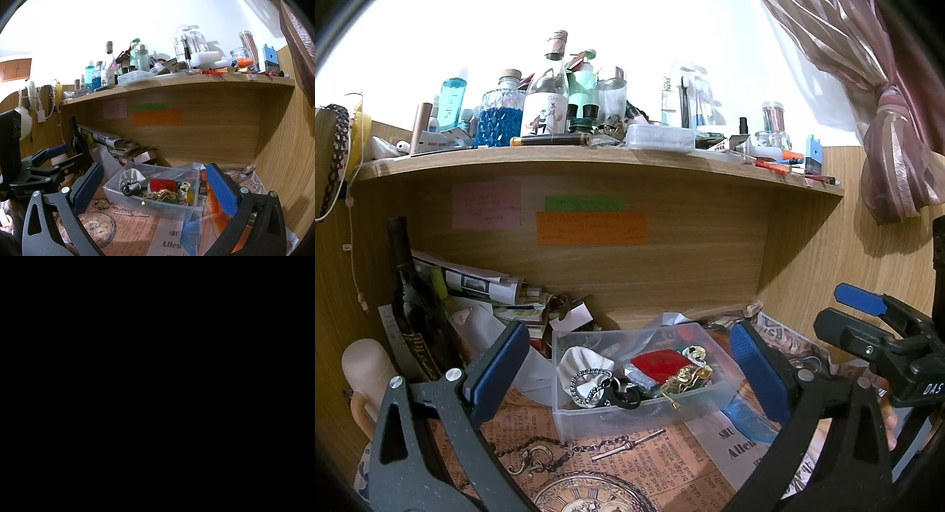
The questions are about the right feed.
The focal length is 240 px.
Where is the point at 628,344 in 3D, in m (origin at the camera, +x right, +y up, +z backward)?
(-0.003, -0.166, -0.420)

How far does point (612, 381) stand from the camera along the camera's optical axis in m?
0.263

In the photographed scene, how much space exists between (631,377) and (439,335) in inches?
10.48

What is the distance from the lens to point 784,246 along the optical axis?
1.567 ft

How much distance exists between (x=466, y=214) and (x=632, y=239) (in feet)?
1.078

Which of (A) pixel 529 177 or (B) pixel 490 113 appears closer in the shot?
(B) pixel 490 113

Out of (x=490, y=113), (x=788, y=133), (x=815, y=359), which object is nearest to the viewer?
(x=490, y=113)

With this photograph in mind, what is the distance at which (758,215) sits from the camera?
52.2 centimetres

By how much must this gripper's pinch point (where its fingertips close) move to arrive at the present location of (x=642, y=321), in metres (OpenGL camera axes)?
(0.029, -0.114, -0.392)

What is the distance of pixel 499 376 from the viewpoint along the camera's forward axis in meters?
0.071

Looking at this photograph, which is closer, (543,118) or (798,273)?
(543,118)

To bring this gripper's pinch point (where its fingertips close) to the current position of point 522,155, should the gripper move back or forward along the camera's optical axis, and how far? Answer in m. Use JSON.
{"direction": "forward", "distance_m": 0.062}

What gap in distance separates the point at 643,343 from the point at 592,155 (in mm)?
351

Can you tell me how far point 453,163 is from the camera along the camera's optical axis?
0.176 m

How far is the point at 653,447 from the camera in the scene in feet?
0.772

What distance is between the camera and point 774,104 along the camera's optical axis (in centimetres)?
38.5

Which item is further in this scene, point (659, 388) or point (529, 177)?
point (529, 177)

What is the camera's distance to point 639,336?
16.21 inches

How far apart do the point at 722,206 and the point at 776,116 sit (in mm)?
251

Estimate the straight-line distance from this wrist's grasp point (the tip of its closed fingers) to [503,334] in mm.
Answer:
68

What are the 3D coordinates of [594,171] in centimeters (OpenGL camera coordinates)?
(-5.0, 11.5, -32.0)

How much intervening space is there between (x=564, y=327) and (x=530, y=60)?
1.735ft

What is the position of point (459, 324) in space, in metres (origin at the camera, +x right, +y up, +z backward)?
(-0.226, -0.094, -0.251)

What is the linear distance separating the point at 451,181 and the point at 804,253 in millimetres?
726

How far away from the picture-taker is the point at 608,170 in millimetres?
306

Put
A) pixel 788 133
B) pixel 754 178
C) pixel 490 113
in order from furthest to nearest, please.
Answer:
1. pixel 788 133
2. pixel 754 178
3. pixel 490 113

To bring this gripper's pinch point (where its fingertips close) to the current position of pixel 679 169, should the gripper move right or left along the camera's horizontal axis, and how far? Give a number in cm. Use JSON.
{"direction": "right", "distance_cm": 5.5}
